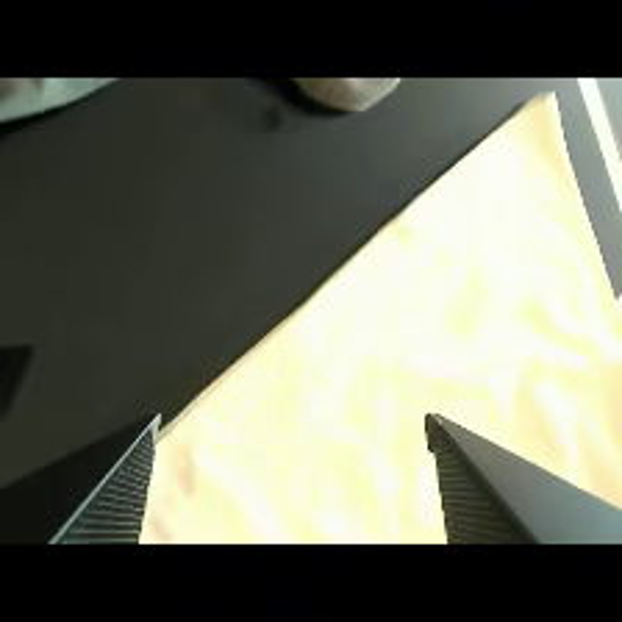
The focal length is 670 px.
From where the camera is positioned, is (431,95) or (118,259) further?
(431,95)

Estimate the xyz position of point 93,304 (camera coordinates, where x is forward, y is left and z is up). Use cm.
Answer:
(32.0, 9.5, 0.8)

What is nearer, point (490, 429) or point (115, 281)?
point (115, 281)

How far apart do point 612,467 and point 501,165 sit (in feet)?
0.896

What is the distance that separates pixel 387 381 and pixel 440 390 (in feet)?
0.158

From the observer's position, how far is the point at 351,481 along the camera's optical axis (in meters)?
0.405

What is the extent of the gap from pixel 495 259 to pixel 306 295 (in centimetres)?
17.4

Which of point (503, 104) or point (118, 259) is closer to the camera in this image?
point (118, 259)

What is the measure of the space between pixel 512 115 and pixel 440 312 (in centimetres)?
17.0

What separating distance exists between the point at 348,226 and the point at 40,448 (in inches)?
8.60

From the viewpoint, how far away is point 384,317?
42.8 centimetres

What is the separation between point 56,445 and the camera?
30.9 cm

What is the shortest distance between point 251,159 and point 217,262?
0.207 ft

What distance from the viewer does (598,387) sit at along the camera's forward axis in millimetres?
554

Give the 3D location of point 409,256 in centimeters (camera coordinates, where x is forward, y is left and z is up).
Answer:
(44.2, -7.9, 4.3)

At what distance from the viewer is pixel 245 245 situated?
0.370 meters

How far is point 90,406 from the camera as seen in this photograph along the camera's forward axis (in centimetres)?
31.8

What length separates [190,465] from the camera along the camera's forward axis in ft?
1.131

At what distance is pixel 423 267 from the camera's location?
44.8 centimetres

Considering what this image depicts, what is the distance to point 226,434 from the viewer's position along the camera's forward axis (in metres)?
0.358

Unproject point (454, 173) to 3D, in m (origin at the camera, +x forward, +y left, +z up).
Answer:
(0.468, -0.115, 0.104)
